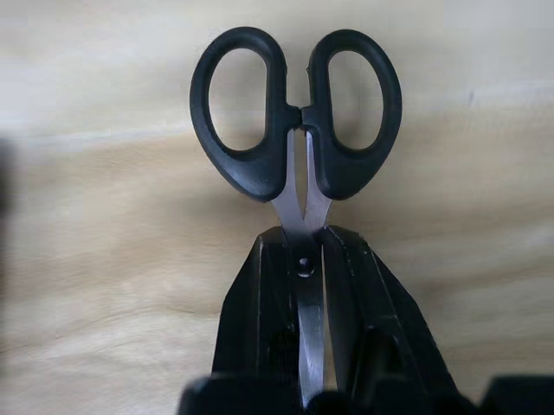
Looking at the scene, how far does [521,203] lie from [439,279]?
0.048 meters

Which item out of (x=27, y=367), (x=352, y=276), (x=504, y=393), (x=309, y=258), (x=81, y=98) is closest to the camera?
(x=504, y=393)

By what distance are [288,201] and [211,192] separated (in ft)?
0.163

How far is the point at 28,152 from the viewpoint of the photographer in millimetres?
135

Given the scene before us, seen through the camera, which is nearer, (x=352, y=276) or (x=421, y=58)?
(x=352, y=276)

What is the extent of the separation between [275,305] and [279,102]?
0.176 feet

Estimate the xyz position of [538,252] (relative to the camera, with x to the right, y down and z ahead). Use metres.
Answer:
(0.103, 0.017, 0.132)

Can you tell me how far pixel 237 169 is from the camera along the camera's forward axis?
0.090m

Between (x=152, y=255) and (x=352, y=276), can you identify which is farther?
(x=152, y=255)

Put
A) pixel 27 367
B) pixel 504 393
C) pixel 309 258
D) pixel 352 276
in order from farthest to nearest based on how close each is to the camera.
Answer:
pixel 27 367 → pixel 309 258 → pixel 352 276 → pixel 504 393

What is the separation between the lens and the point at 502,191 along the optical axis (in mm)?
136

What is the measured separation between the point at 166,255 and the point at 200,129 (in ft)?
0.190

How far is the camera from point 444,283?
127 millimetres

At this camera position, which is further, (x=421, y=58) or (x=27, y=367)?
(x=421, y=58)

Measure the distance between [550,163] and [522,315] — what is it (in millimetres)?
64

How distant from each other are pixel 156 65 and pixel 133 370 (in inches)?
4.78

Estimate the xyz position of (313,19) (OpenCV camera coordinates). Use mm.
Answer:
(16, -83, 147)

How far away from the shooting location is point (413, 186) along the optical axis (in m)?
0.133

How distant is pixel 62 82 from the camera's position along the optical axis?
142mm

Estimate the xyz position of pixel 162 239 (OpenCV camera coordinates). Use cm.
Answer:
(-4.3, 1.1, 12.9)

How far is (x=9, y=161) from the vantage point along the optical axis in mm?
134

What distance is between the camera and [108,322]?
0.123 meters

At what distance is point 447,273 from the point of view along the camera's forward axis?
128mm
